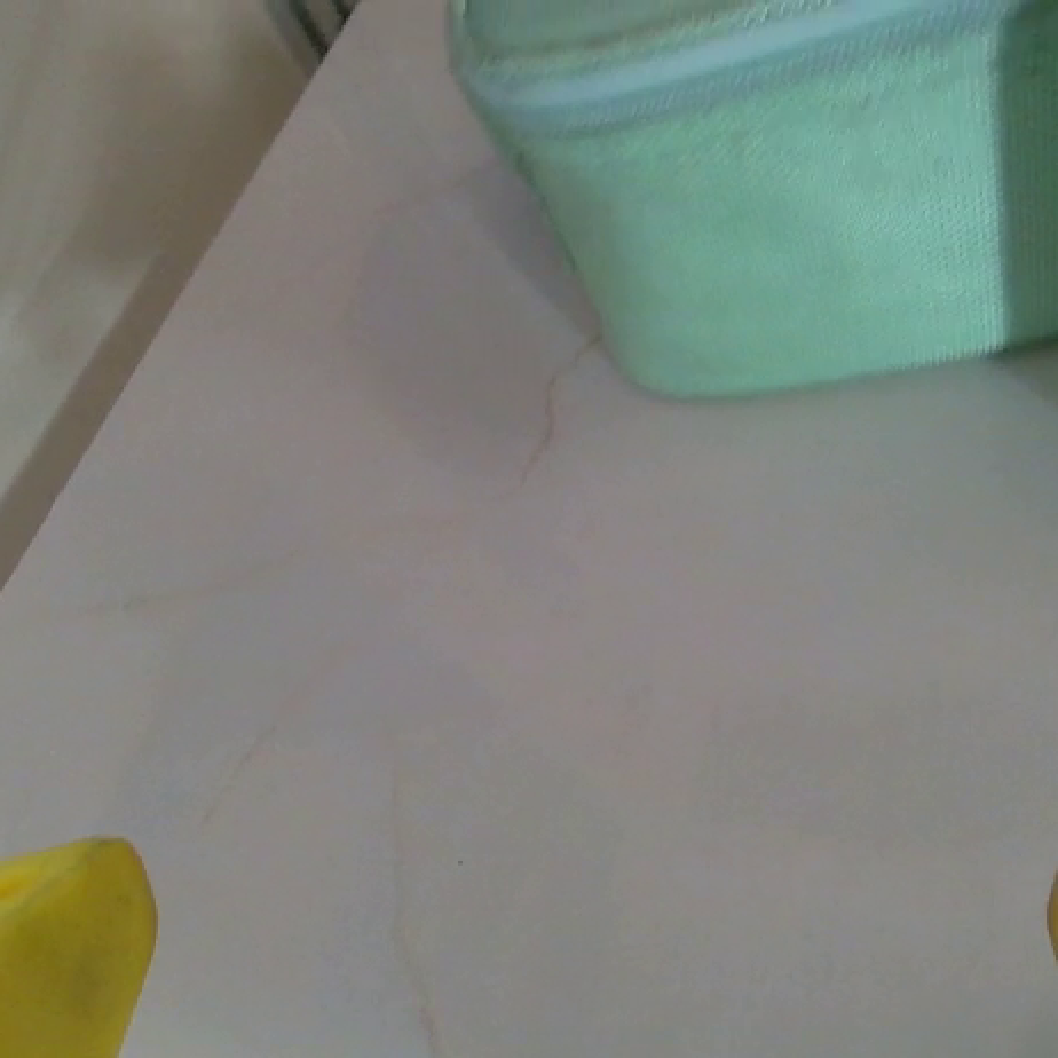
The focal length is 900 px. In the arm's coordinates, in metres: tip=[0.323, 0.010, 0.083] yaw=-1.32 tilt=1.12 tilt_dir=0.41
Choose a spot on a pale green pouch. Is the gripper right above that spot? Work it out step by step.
Pale green pouch: pixel (798, 193)
Where the gripper would land: (736, 1004)
Error right in the picture ≈ 0.036 m
Error up in the picture ≈ 0.122 m
Picture right, in the arm's axes = (cos(yaw), sin(yaw)) = (cos(-1.32), sin(-1.32)) = (0.248, -0.969)
Picture up, in the arm's axes = (-sin(yaw), cos(yaw)) = (0.969, 0.248)
Move = error right · picture right + error up · picture up = 0.036 · (0.248, -0.969) + 0.122 · (0.969, 0.248) = (0.127, -0.005) m
New position = tip + move = (0.323, 0.010) + (0.127, -0.005) = (0.450, 0.005) m
Length of the move = √(0.127² + (-0.005)²) = 0.127 m
Lined up (within 0.02 m)? 0.127 ≥ 0.02, so no
